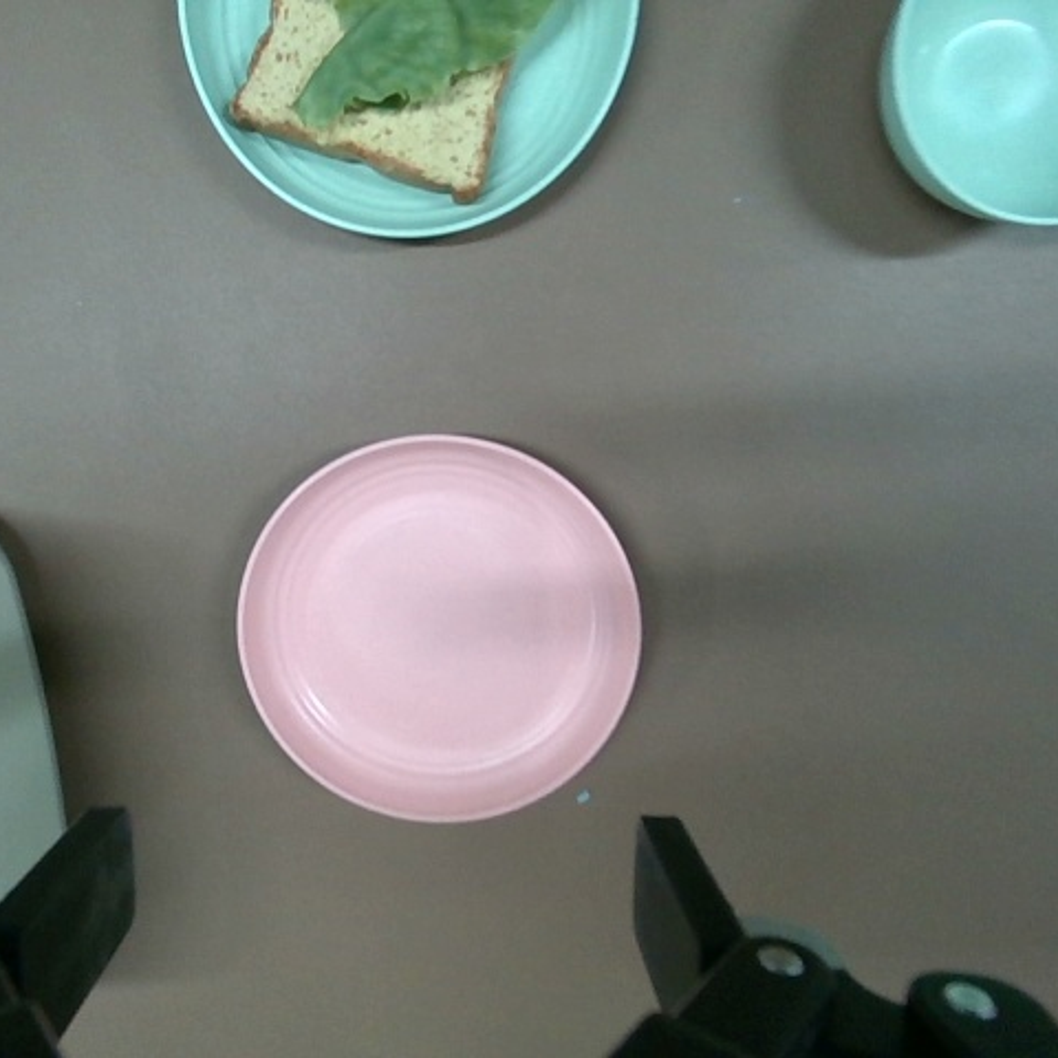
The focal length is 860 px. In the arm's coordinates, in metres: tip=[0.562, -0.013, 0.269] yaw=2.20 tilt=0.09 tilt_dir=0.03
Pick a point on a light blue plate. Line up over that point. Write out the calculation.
Light blue plate: at (567, 76)
Where the gripper would land: (445, 574)
Gap right in the image ≈ 0.059 m
Gap up in the image ≈ 0.230 m
Image right, in the arm's axes = (cos(yaw), sin(yaw)) = (cos(2.20), sin(2.20)) = (-0.589, 0.808)
Image up, in the arm's axes = (-sin(yaw), cos(yaw)) = (-0.808, -0.589)
Move = gap right × image right + gap up × image up = 0.059 × (-0.589, 0.808) + 0.230 × (-0.808, -0.589) = (-0.221, -0.088) m
New position = tip + move = (0.562, -0.013) + (-0.221, -0.088) = (0.341, -0.101) m
Distance to move = √((-0.221)² + (-0.088)²) = 0.238 m
Already lined up (within 0.02 m)? 0.238 ≥ 0.02, so no
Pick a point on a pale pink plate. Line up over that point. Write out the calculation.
Pale pink plate: at (439, 627)
Where the gripper would land: (445, 574)
Gap right in the image ≈ -0.003 m
Gap up in the image ≈ -0.028 m
Image right, in the arm's axes = (cos(yaw), sin(yaw)) = (cos(2.20), sin(2.20)) = (-0.589, 0.808)
Image up, in the arm's axes = (-sin(yaw), cos(yaw)) = (-0.808, -0.589)
Move = gap right × image right + gap up × image up = -0.003 × (-0.589, 0.808) + (-0.028) × (-0.808, -0.589) = (0.024, 0.014) m
New position = tip + move = (0.562, -0.013) + (0.024, 0.014) = (0.586, 0.001) m
Distance to move = √(0.024² + 0.014²) = 0.028 m
Already lined up (within 0.02 m)? 0.028 ≥ 0.02, so no
